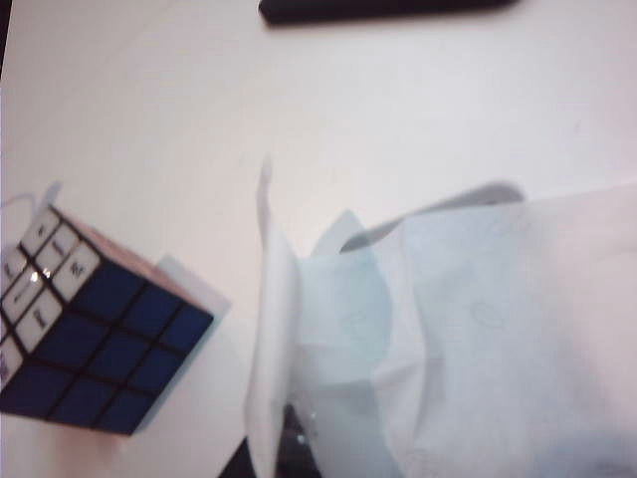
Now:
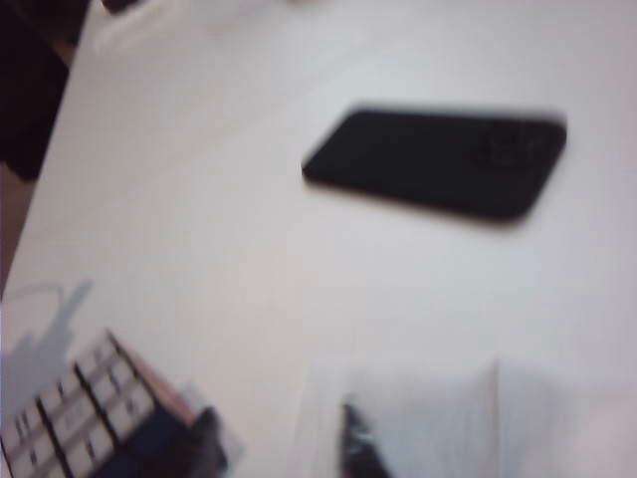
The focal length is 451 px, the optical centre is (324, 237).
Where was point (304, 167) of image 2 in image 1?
[263, 8]
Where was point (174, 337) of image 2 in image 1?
[146, 216]
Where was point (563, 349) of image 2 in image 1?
[575, 130]
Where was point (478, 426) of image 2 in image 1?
[476, 233]
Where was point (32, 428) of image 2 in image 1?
out of view
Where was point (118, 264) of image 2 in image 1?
[83, 159]
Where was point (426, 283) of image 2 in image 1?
[409, 98]
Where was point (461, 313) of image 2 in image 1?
[451, 120]
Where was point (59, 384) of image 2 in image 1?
[6, 264]
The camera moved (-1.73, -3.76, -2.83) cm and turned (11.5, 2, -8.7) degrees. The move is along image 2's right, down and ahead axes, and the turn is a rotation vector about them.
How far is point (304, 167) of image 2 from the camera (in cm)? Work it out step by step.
Match in image 1: (263, 8)
Lens distortion: small
Corrected for the turn = (263, 8) rotated by (-11.5, -2, 8.7) degrees = (279, 105)
Parallax in y = 105 − 167 = -62 px
Pixels from centre = 105 − 237 = -132 px
Depth = (focal length × move down − pixels from centre × move ahead) / parallax = (451 × (-3.76) − (-132) × (-2.83)) / (-62) = (-1695.76 − 373.56) / (-62) = -2069.32 / (-62) = 33.4 cm
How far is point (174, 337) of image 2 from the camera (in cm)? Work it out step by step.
Match in image 1: (146, 216)
Lens distortion: small
Corrected for the turn = (146, 216) rotated by (-11.5, -2, 8.7) degrees = (125, 278)
Parallax in y = 278 − 337 = -59 px
Pixels from centre = 278 − 237 = 41 px
Depth = (focal length × move down − pixels from centre × move ahead) / parallax = (451 × (-3.76) − 41 × (-2.83)) / (-59) = (-1695.76 − (-116.03)) / (-59) = -1579.73 / (-59) = 26.8 cm
